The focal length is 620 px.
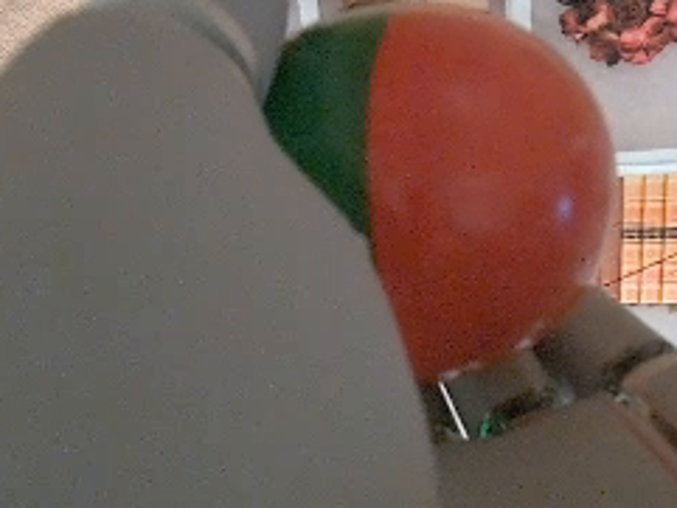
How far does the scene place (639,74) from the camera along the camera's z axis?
47.7 centimetres

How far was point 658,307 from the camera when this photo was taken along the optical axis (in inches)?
20.13

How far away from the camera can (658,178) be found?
489mm

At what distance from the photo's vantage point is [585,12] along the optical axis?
0.479 metres
